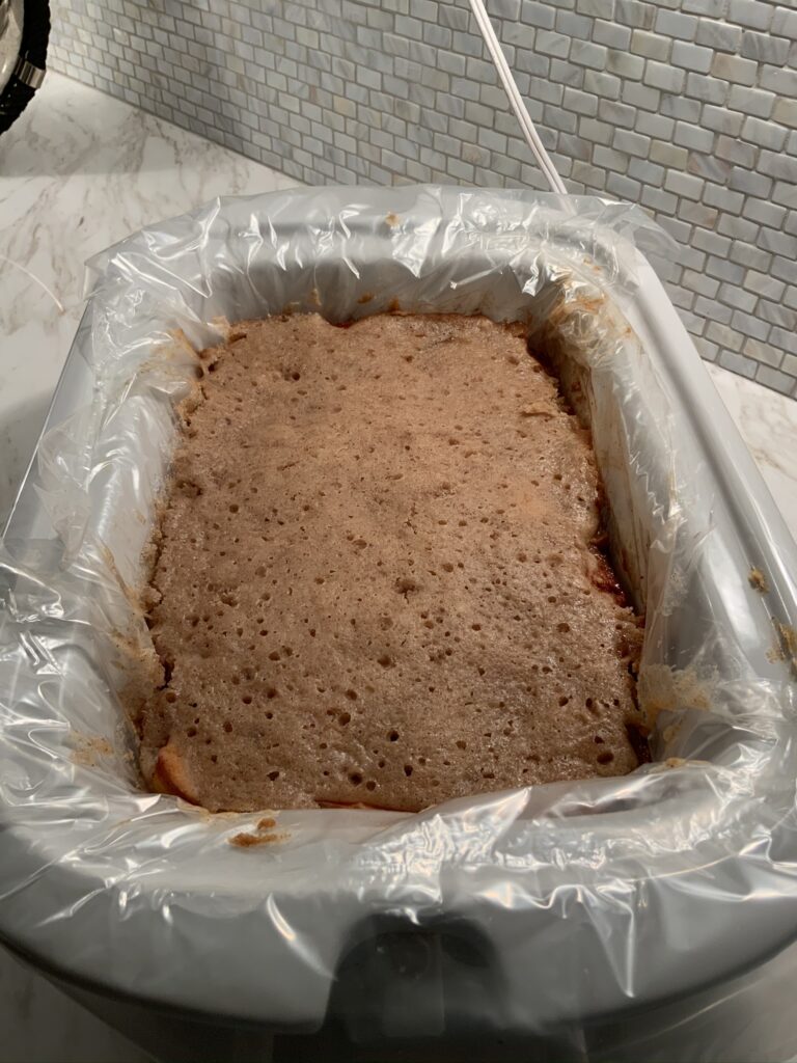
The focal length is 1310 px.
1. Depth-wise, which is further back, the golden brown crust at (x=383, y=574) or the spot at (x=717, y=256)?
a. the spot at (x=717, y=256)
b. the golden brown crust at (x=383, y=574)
a.
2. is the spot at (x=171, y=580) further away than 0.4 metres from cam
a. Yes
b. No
a.
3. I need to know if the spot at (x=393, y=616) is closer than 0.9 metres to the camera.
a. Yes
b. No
a.
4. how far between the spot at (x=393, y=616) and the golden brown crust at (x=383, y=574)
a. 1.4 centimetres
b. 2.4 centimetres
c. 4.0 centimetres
b.
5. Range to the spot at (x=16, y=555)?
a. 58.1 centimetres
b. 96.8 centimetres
a.
